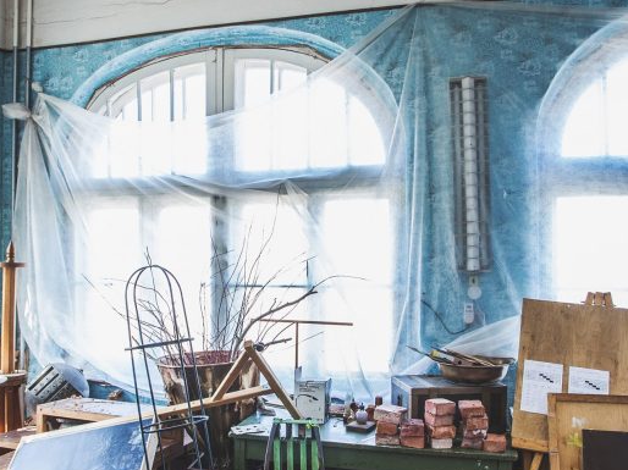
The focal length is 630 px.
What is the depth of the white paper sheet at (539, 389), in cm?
279.1
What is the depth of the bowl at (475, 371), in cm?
295.9
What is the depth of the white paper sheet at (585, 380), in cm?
275.0
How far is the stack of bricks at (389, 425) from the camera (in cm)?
285.9
